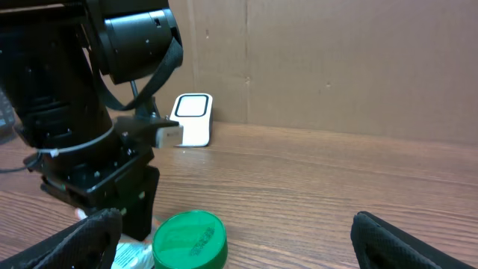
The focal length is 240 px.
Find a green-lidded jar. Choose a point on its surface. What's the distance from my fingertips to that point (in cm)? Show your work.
Where the fingertips would meet: pixel (236, 222), depth ≈ 9.5 cm
Green-lidded jar: pixel (190, 239), depth ≈ 21.4 cm
Ahead = object depth − fingertip depth = 21.4 − 9.5 = 11.9 cm
Right of the fingertips ≈ -4.1 cm
Down from the fingertips ≈ 5.9 cm
Distance = √(ahead² + right² + down²) = √(11.9² + (-4.1)² + 5.9²) = 13.9 cm
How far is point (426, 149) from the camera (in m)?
0.516
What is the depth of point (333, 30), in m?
0.516
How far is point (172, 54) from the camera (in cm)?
18.5
